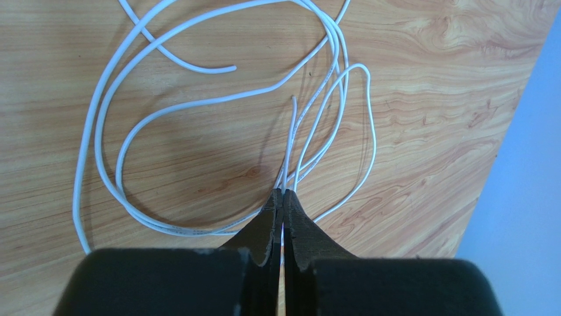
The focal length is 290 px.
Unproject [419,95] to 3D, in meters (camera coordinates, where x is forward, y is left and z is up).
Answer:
(0.224, -0.107, 0.051)

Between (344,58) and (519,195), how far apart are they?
536 mm

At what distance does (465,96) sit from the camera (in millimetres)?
287

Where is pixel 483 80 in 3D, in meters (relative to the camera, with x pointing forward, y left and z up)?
(0.302, -0.214, 0.085)

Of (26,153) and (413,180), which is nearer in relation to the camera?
(26,153)

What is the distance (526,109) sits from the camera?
470 millimetres

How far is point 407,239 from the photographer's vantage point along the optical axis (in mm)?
339

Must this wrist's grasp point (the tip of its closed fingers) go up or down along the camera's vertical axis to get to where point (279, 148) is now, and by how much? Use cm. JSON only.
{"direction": "up", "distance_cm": 2.5}

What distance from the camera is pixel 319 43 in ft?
0.456

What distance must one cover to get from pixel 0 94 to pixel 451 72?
0.931ft

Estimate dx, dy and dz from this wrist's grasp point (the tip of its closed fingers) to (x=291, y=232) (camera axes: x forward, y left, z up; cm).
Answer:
(-6.2, -0.3, -0.3)

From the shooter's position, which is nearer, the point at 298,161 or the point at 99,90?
the point at 99,90

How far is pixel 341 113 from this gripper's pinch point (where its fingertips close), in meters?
0.060

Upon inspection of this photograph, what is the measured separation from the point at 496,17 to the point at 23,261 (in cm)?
36.9

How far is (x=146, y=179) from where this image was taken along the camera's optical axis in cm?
11.0

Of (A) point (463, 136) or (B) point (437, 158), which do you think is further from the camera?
(A) point (463, 136)

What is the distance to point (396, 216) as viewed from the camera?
0.289m

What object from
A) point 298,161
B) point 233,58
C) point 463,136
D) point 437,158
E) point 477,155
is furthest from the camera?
point 477,155

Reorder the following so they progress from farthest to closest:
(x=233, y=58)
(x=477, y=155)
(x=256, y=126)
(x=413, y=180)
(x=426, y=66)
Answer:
(x=477, y=155) → (x=413, y=180) → (x=426, y=66) → (x=256, y=126) → (x=233, y=58)

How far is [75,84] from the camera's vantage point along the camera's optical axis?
85mm

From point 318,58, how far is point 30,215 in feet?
0.431

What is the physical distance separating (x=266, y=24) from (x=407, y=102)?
14.1 centimetres

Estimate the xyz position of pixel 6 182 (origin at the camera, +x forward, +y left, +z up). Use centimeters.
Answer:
(8.4, 8.3, -0.7)

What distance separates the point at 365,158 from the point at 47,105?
0.590 feet

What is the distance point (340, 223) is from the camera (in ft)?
0.722

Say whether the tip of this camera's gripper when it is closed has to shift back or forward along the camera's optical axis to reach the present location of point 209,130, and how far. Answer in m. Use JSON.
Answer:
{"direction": "back", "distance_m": 0.030}

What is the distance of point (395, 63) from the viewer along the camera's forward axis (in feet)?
0.611
